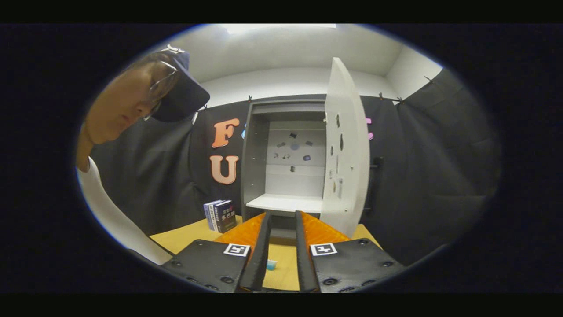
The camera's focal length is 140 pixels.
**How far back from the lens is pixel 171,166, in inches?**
39.8 in.

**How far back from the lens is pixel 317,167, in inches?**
34.5 in.

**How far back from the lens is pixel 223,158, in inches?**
45.2 in.

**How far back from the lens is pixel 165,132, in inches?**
36.6 in.

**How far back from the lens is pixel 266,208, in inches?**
26.5 in.

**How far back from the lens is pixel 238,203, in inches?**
43.3 in.

